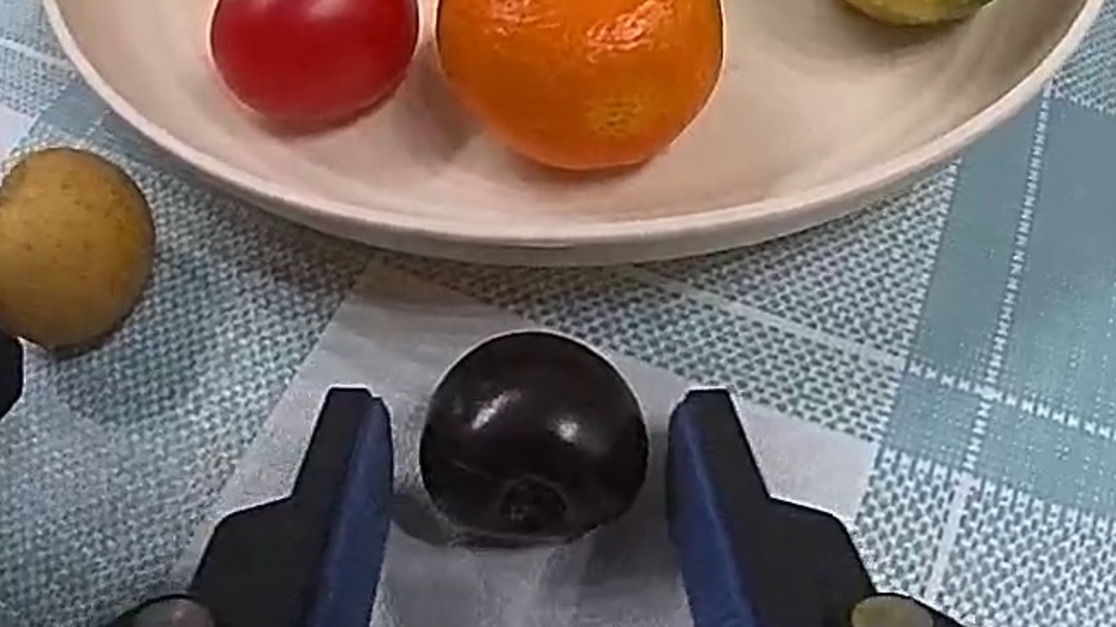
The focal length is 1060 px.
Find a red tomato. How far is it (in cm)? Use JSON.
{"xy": [318, 16], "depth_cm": 16.2}
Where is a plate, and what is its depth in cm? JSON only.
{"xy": [833, 109], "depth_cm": 17.6}
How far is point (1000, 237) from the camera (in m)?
0.162
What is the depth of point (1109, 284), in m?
0.155
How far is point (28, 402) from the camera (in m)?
0.155
